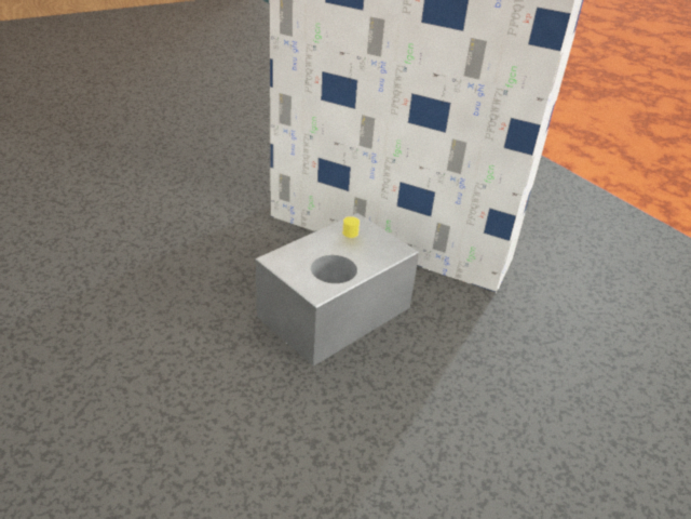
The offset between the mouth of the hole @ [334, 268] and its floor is 1.9 cm.
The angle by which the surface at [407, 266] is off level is 90°.
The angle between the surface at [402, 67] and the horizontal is 90°.
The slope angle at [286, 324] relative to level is 90°.
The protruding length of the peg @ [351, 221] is 0.9 cm.
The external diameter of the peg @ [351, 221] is 1.1 cm.
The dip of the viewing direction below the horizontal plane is 37°.
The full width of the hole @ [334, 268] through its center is 2.8 cm.
